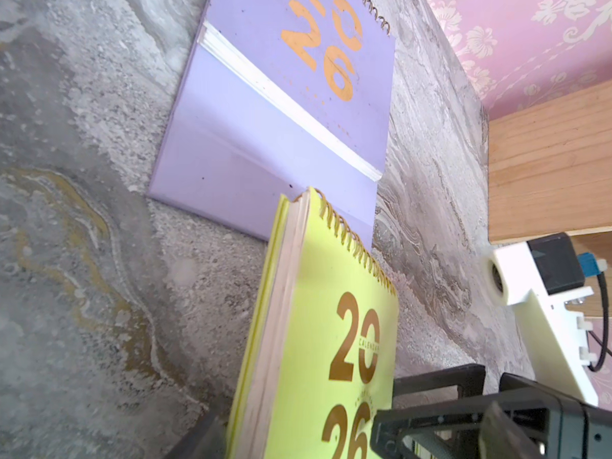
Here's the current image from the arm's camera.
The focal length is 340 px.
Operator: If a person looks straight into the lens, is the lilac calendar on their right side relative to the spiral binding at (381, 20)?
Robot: yes
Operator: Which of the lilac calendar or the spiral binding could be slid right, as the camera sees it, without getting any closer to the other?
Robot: the spiral binding
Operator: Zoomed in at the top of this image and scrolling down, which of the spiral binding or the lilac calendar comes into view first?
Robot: the spiral binding
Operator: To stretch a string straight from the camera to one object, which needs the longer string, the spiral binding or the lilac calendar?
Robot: the spiral binding
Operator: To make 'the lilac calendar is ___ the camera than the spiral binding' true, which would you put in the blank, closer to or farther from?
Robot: closer to
